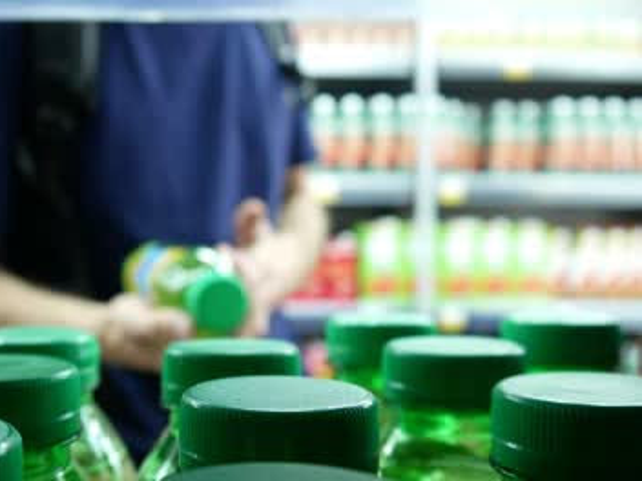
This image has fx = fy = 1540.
The distance from the camera to point (400,387) is 1.2 metres.
Between the black backpack strap @ (51,155) and point (606,343), the one that comes first in depth is point (606,343).
The range from the camera to the man is 1.8 metres.
The picture puts point (188,148) at a depth of 1.8 metres.
The distance separating the man @ (126,188) and the black backpack strap @ (51,155) is roughly 0.1 metres.
The camera's distance to point (217,124) comes out to 1.8 metres.
Point (400,387) and point (188,148) are 0.7 metres apart.
